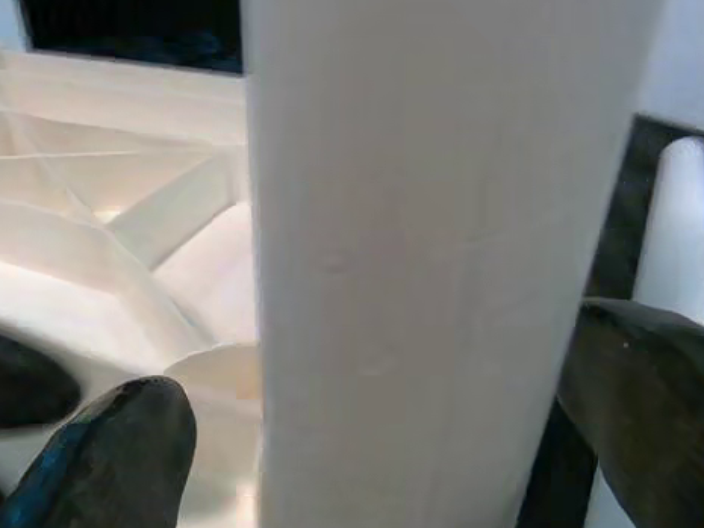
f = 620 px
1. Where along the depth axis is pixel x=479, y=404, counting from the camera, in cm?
6.9
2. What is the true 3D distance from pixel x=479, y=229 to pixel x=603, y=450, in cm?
3.6
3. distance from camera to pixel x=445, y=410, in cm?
6.8
